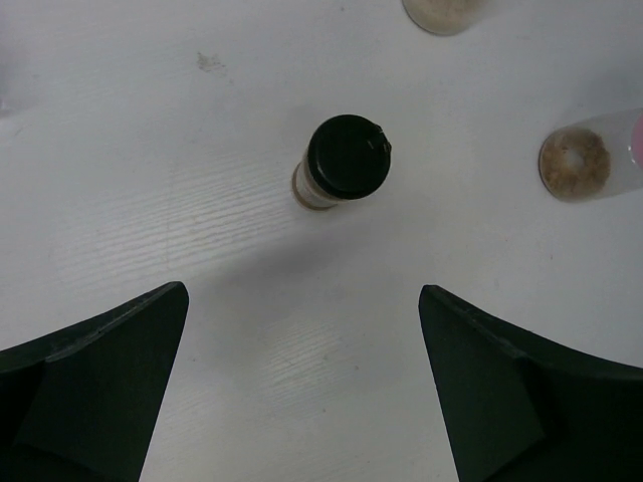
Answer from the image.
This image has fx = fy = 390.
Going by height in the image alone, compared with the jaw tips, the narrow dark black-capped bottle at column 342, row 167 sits higher.
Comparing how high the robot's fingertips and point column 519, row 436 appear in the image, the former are higher.
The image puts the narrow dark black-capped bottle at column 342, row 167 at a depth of 18 cm.
